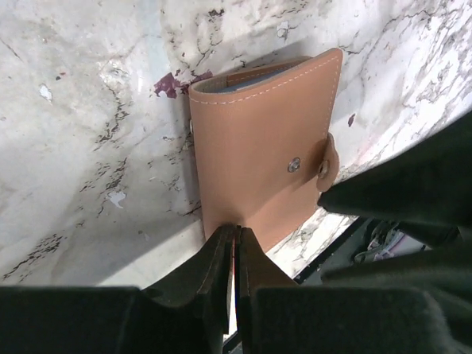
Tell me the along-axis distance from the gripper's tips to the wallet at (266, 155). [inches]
0.8 in.
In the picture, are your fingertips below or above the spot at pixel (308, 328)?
Above.
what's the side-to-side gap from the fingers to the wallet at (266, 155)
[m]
Right: 0.015 m.
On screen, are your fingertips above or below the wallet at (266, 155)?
Below.
